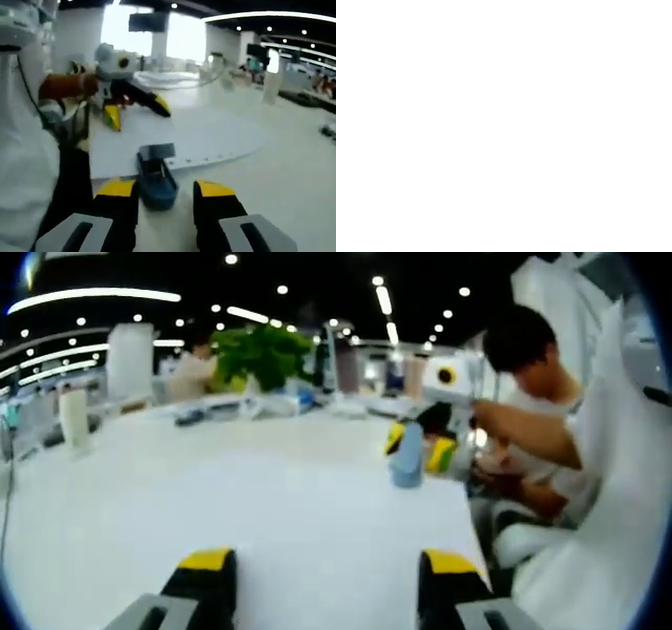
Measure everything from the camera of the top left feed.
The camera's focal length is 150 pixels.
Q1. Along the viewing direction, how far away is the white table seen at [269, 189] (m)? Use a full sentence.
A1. From where the picture was taken, the white table seen at [269, 189] is about 0.136 m away.

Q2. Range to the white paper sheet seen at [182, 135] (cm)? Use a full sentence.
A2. The white paper sheet seen at [182, 135] sits 24.5 cm from the camera.

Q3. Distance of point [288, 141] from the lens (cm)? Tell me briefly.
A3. Along the camera's viewing axis, point [288, 141] is 23.8 cm out.

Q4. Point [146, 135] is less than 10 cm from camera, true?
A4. no

